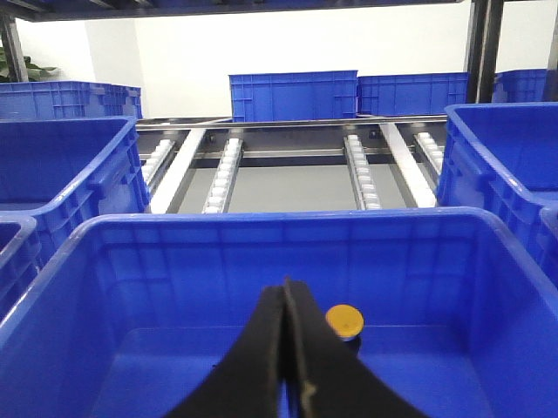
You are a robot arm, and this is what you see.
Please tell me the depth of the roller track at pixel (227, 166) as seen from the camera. Close to 96.1 centimetres.
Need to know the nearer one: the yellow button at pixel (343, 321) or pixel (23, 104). Should be the yellow button at pixel (343, 321).
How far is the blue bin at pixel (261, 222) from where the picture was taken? It's about 45.3 centimetres away.
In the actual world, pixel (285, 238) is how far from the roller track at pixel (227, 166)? The distance is about 52.6 centimetres.
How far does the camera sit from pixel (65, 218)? About 52.0 centimetres.
